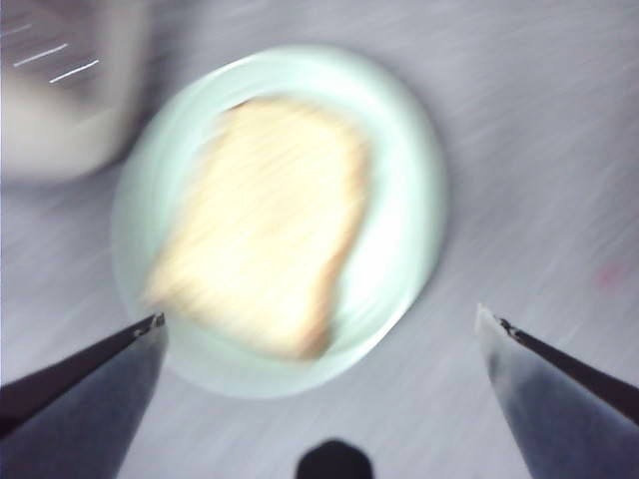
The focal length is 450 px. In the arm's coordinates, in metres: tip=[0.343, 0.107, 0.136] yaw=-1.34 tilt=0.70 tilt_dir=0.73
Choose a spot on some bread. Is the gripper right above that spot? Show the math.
Bread: at (252, 258)
Where the gripper would land: (410, 334)
Offset right in the picture ≈ -0.087 m
Offset up in the picture ≈ 0.042 m
Picture right, in the arm's axes = (cos(yaw), sin(yaw)) = (cos(-1.34), sin(-1.34)) = (0.229, -0.973)
Picture up, in the arm's axes = (-sin(yaw), cos(yaw)) = (0.973, 0.229)
Move = offset right × picture right + offset up × picture up = -0.087 × (0.229, -0.973) + 0.042 × (0.973, 0.229) = (0.021, 0.094) m
Goal = tip + move = (0.343, 0.107) + (0.021, 0.094) = (0.364, 0.201) m
Length of the move = √(0.021² + 0.094²) = 0.096 m
Lined up (within 0.02 m)? 0.096 ≥ 0.02, so no
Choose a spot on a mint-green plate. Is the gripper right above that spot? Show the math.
Mint-green plate: at (393, 254)
Where the gripper would land: (410, 334)
Offset right in the picture ≈ -0.007 m
Offset up in the picture ≈ 0.044 m
Picture right, in the arm's axes = (cos(yaw), sin(yaw)) = (cos(-1.34), sin(-1.34)) = (0.229, -0.973)
Picture up, in the arm's axes = (-sin(yaw), cos(yaw)) = (0.973, 0.229)
Move = offset right × picture right + offset up × picture up = -0.007 × (0.229, -0.973) + 0.044 × (0.973, 0.229) = (0.041, 0.017) m
Goal = tip + move = (0.343, 0.107) + (0.041, 0.017) = (0.384, 0.124) m
Length of the move = √(0.041² + 0.017²) = 0.044 m
Lined up (within 0.02 m)? 0.044 ≥ 0.02, so no
